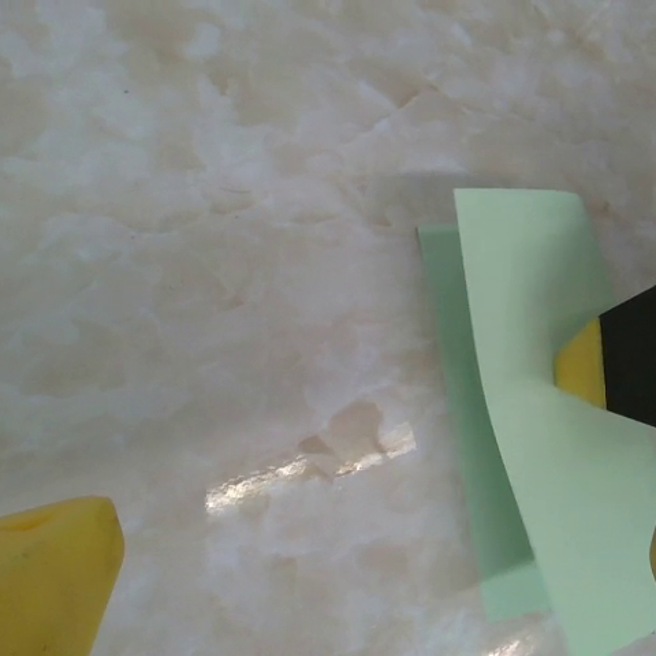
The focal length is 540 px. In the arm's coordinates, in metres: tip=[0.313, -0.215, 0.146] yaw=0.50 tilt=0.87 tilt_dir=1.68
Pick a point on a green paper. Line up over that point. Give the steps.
Green paper: pixel (511, 586)
Where the gripper would land: (245, 521)
Gap right in the image ≈ 0.121 m
Gap up in the image ≈ -0.027 m
Image right, in the arm's axes = (cos(yaw), sin(yaw)) = (cos(0.50), sin(0.50)) = (0.878, 0.479)
Image up, in the arm's axes = (-sin(yaw), cos(yaw)) = (-0.479, 0.878)
Move = gap right × image right + gap up × image up = 0.121 × (0.878, 0.479) + (-0.027) × (-0.479, 0.878) = (0.119, 0.034) m
Target = tip + move = (0.313, -0.215) + (0.119, 0.034) = (0.432, -0.181) m
Length of the move = √(0.119² + 0.034²) = 0.124 m
Lined up before moving (within 0.02 m)? 0.124 ≥ 0.02, so no
